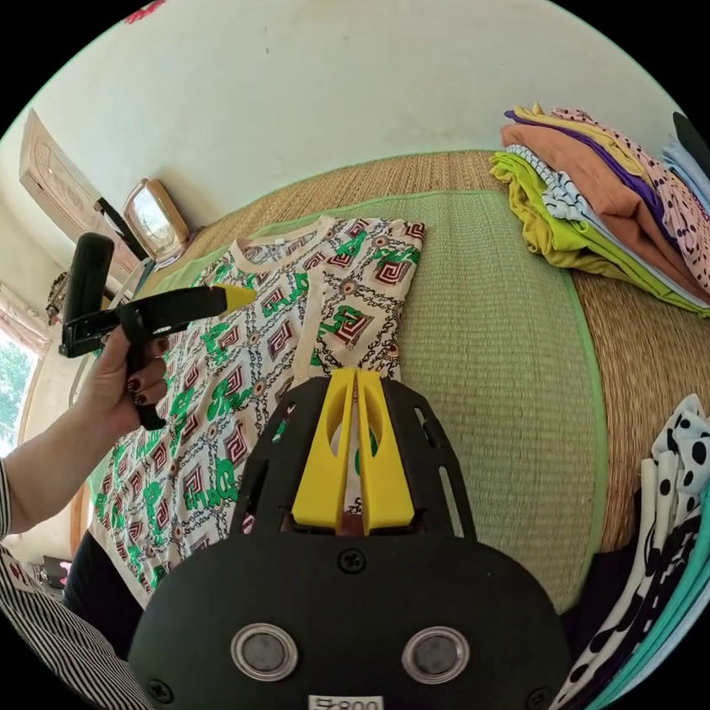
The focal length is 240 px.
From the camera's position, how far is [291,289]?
0.954ft

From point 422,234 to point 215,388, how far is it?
11.92 inches

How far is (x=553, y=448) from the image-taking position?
0.115 metres

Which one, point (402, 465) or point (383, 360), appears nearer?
point (402, 465)

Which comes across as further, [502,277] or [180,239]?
[180,239]

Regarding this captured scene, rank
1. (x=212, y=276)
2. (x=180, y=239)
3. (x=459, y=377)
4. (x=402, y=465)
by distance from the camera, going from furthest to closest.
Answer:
(x=180, y=239)
(x=212, y=276)
(x=459, y=377)
(x=402, y=465)

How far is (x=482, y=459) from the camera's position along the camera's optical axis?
130 millimetres

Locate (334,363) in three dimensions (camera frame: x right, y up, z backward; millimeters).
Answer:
(-18, -7, -206)

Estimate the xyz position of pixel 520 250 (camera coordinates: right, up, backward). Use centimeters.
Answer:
(16.8, 11.1, -19.9)

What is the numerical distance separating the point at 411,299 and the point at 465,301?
4.9cm

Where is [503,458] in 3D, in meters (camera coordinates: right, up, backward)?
(0.097, -0.064, -0.126)

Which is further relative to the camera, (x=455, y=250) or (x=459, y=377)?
(x=455, y=250)

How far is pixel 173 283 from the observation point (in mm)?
551

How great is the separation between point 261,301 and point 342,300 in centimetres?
13.3

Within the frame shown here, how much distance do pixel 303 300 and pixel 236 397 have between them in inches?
5.19

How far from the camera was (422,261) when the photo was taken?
235mm

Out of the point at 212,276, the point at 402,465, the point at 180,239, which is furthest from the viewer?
the point at 180,239

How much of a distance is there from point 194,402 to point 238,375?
8.2 centimetres

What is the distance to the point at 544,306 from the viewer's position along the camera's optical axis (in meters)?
0.165

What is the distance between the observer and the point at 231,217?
0.621 metres

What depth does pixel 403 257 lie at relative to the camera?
0.238 metres

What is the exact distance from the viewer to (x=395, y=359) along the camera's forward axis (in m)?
0.186

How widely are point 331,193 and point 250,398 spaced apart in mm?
418
